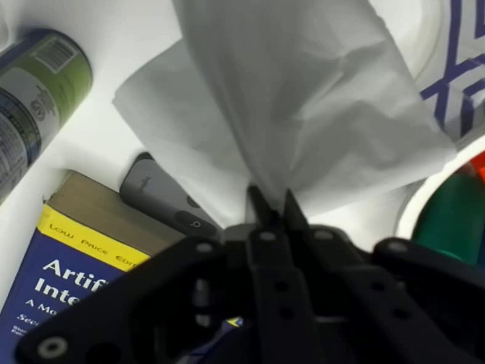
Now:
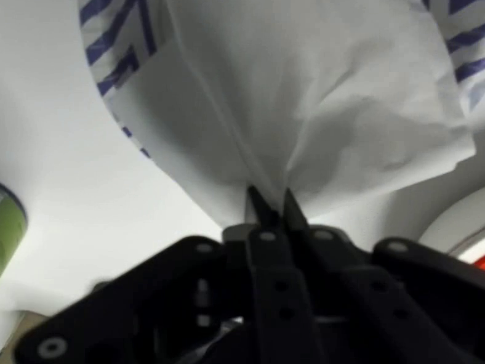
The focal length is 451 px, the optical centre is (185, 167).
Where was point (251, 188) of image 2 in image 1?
moved
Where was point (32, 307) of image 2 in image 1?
[80, 168]
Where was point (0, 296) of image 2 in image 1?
[53, 153]
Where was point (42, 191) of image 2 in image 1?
[111, 58]
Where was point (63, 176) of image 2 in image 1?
[132, 44]
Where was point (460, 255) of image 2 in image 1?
[474, 141]
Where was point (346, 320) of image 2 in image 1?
on the gripper
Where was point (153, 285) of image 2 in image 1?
on the gripper
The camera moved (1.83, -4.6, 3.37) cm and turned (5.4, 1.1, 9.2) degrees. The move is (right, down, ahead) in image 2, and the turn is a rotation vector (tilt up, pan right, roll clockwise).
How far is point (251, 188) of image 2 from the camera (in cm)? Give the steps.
In image 1: it moved, so can't triangulate
Depth by eye ~ 16.3 cm
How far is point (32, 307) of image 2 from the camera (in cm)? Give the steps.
In image 1: (80, 168)
Lens distortion: small
Corrected for the turn = (80, 168) rotated by (-5.4, -1.1, -9.2) degrees = (75, 228)
Shift in y = 228 - 307 = -79 px
Pixels from centre = 228 - 167 = 61 px
Depth = (focal length * move down - pixels from centre * move ahead) / shift = (451 * (-4.6) - 61 * 3.37) / (-79) = (-2074.6 - 205.57) / (-79) = -2280.17 / (-79) = 28.9 cm
